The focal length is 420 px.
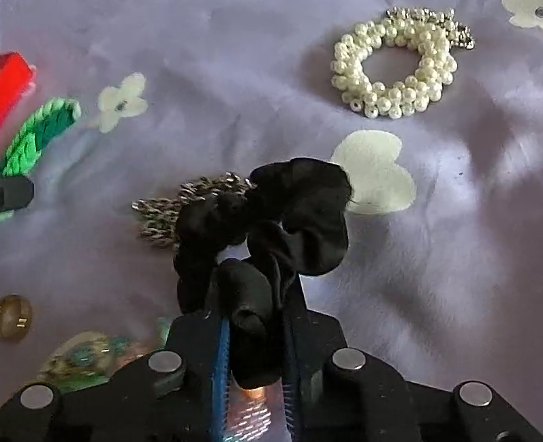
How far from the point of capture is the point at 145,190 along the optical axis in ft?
0.612

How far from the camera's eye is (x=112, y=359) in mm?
141

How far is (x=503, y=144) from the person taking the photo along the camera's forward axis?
147 mm

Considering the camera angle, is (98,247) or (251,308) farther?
(98,247)

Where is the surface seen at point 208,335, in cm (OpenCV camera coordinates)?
(-1.3, 2.5, 8.7)

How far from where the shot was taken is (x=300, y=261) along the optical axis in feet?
0.381

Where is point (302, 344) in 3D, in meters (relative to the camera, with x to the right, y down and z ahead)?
(0.006, 0.026, 0.084)

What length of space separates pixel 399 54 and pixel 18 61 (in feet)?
0.914

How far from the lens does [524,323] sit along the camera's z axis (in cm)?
11.0

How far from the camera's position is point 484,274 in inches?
4.95

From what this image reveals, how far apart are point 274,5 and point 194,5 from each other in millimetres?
59

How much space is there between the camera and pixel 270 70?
19.6 centimetres

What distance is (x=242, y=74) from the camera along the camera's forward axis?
19.9 cm

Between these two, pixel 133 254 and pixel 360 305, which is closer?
pixel 360 305

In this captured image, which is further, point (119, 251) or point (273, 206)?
point (119, 251)

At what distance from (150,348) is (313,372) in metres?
0.088

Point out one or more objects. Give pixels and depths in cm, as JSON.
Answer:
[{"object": "squashy black scrunchie", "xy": [276, 223], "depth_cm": 12.1}]

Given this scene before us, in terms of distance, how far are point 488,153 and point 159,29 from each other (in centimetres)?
20.7
